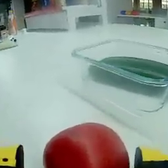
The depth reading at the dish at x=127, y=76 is 17.5cm.
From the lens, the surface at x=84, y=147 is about 8.2cm away.
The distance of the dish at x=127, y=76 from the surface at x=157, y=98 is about 8.4cm.
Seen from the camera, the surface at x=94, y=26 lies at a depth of 106.0cm.
